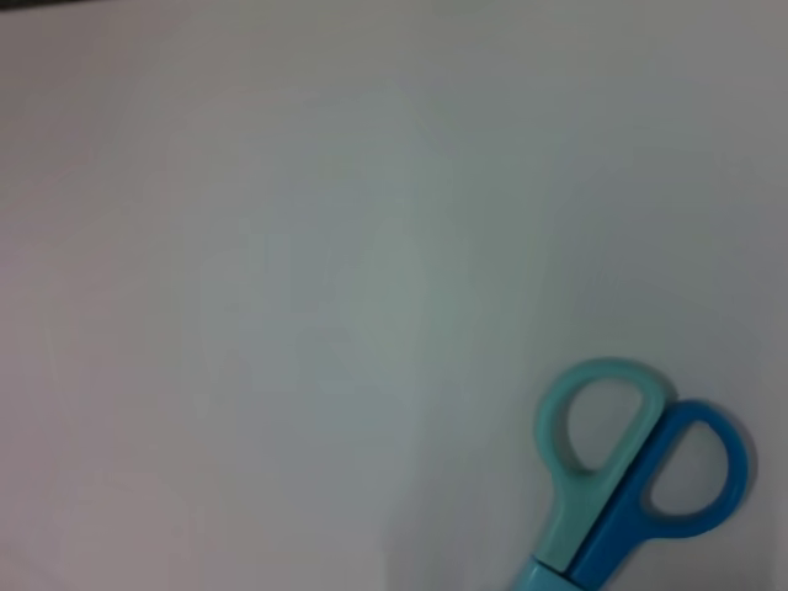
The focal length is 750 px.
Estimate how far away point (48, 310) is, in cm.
20.5
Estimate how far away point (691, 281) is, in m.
0.19
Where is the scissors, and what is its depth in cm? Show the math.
Position in the image: (600, 520)
Edge pixels: (551, 472), (741, 498)
Size in the image = √((741 - 551)² + (498 - 472)²) = 192 px
Actual size ≈ 4.6 cm
Distance from the camera = focal length · actual size / size in the image = 750 · 4.6 / 192 = 18.0 cm
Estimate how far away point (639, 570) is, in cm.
19.5
